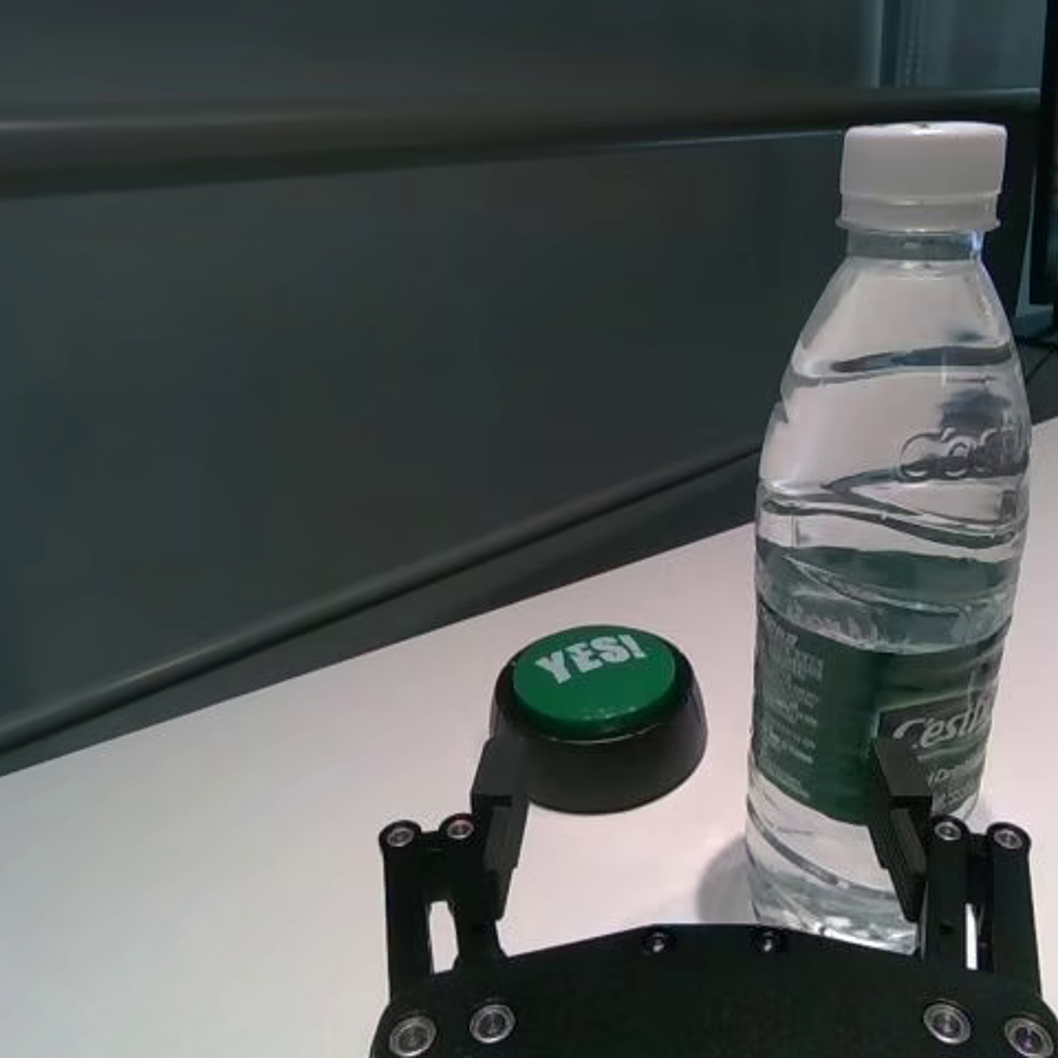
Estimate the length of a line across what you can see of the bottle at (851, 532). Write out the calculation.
Physical span ≈ 5.9 cm
Endpoints: (754, 527), (1023, 543)
Span in pixels = sqrt((1023 - 754)^2 + (543 - 527)^2) = 269 px
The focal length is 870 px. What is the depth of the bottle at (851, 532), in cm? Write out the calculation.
Distance from the camera = focal length * physical span / span in pixels = 870 * 5.9 / 269 = 19.1 cm
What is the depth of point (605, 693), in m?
0.312
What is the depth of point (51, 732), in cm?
57.5
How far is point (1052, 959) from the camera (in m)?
0.250
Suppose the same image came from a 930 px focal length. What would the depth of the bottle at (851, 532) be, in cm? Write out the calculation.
Distance from the camera = focal length * physical span / span in pixels = 930 * 5.9 / 269 = 20.4 cm
